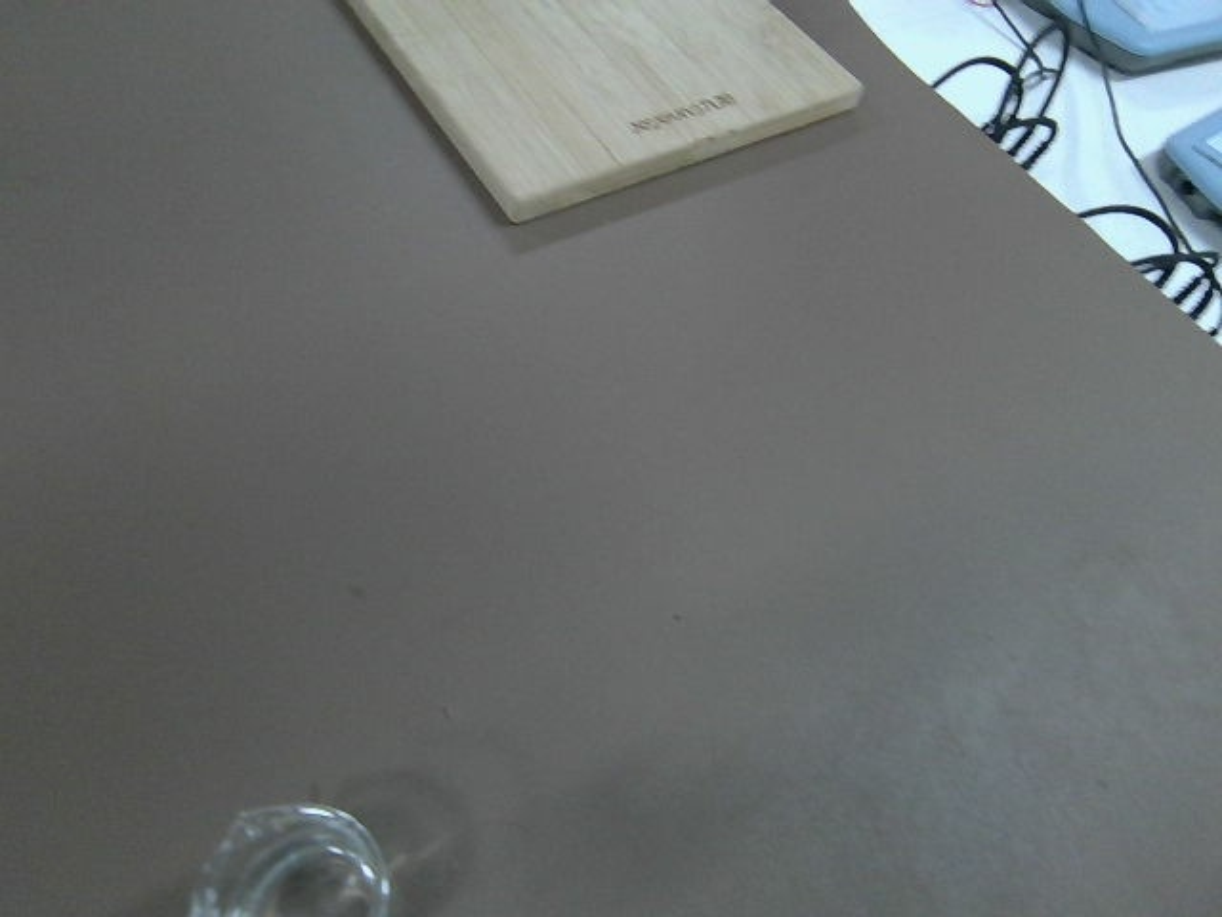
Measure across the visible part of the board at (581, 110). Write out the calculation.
Real span: about 24.2 cm
Edge pixels: (430, 110), (841, 110)
Span in pixels = 841 - 430 = 411 px
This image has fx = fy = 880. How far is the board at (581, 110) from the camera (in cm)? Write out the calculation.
Distance = focal length * real span / span in pixels = 880 * 24.2 / 411 = 51.8 cm
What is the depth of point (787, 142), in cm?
52.1
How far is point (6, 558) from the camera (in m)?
0.333
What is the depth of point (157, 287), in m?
0.411
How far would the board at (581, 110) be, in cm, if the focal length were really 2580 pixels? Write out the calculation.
Distance = focal length * real span / span in pixels = 2580 * 24.2 / 411 = 151.9 cm
